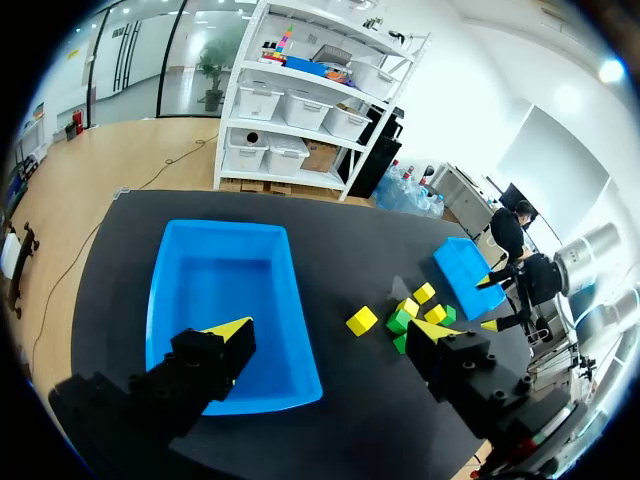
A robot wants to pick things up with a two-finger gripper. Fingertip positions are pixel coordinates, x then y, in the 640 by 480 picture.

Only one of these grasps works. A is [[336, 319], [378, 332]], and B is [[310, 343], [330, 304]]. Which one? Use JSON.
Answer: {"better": "A", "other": "misses"}

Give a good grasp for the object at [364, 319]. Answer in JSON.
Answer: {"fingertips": [[348, 308], [370, 336]]}

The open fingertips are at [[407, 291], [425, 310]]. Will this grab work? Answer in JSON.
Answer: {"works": false, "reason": "slips"}

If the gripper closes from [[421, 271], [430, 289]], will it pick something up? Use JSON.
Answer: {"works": false, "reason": "misses"}

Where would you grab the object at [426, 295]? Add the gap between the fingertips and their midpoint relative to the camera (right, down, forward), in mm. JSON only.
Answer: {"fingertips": [[413, 285], [428, 306]], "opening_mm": 58, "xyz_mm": [195, 108, 410]}

